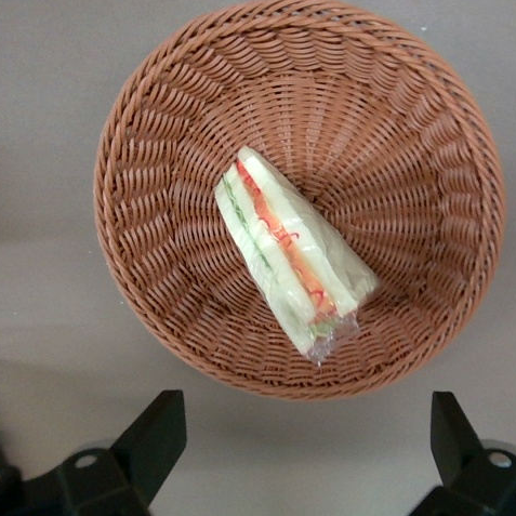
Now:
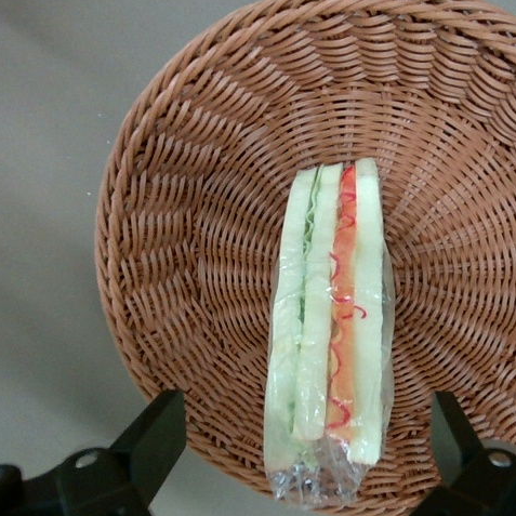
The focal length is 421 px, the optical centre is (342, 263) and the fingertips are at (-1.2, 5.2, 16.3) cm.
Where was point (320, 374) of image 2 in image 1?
[297, 286]
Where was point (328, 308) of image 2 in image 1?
[277, 248]
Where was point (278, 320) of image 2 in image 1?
[255, 275]
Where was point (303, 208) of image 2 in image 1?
[229, 206]
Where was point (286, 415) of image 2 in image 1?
[292, 320]
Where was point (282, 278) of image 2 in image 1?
[243, 252]
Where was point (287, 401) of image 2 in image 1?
[288, 313]
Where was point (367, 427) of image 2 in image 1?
[335, 290]
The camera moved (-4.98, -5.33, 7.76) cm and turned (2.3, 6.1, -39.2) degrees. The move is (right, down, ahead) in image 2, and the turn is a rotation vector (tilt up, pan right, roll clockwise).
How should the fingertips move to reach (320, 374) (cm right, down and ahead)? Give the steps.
Same point in image 1: (297, 286)
Lens distortion: small
With the camera's turn undone = (297, 286) rotated by (-2.3, -6.1, 39.2) degrees = (244, 253)
Disparity in y = 253 - 374 = -121 px
Pixels from centre = 253 - 263 = -10 px
Depth = (focal length * move down - pixels from centre * move ahead) / disparity = (421 * (-5.33) - (-10) * 7.76) / (-121) = (-2243.93 - (-77.6)) / (-121) = -2166.33 / (-121) = 17.9 cm
Right of the camera = (x - centre x) * depth / focal length = (320 - 342) * 17.9 / 421 = -0.9 cm
Down from the camera = (y - centre y) * depth / focal length = (374 - 263) * 17.9 / 421 = 4.7 cm
Offset = (right, down, depth) - fingertips = (-0.9, 4.7, 17.9) - (-1.2, 5.2, 16.3) = (0.3, -0.5, 1.6) cm
Between the fingers? no
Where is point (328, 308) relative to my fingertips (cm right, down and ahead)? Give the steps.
Same point in image 1: (277, 248)
Lens distortion: small
With the camera's turn undone = (277, 248) rotated by (-2.3, -6.1, 39.2) degrees = (253, 210)
Disparity in y = 210 - 308 = -98 px
Pixels from centre = 210 - 263 = -53 px
Depth = (focal length * move down - pixels from centre * move ahead) / disparity = (421 * (-5.33) - (-53) * 7.76) / (-98) = (-2243.93 - (-411.28)) / (-98) = -1832.65 / (-98) = 18.7 cm
Right of the camera = (x - centre x) * depth / focal length = (328 - 342) * 18.7 / 421 = -0.6 cm
Down from the camera = (y - centre y) * depth / focal length = (308 - 263) * 18.7 / 421 = 2.0 cm
Offset = (right, down, depth) - fingertips = (-0.6, 2.0, 18.7) - (-1.2, 5.2, 16.3) = (0.6, -3.2, 2.4) cm
Between the fingers? no
